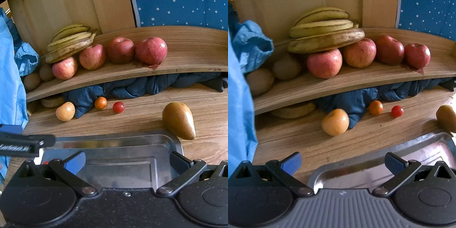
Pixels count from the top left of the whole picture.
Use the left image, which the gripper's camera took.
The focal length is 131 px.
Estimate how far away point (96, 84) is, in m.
0.280
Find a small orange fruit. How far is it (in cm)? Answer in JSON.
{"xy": [100, 103], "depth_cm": 28.4}
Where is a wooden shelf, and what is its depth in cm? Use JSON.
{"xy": [187, 66], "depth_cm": 24.1}
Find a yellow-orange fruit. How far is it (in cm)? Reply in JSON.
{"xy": [65, 111], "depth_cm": 26.9}
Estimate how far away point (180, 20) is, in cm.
24.3
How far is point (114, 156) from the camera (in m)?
0.219
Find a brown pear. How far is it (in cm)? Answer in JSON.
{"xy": [178, 120], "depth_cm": 19.5}
